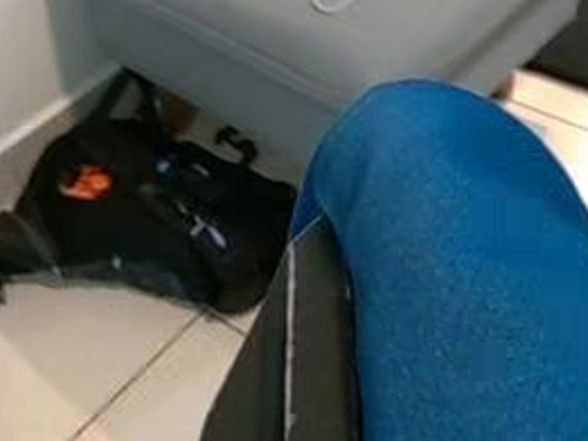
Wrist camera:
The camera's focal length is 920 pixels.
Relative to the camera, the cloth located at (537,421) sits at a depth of 0.064m.
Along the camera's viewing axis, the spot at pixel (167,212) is 1.091m out.
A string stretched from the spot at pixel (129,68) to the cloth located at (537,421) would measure 1.177m.
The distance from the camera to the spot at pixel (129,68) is 1.198m.
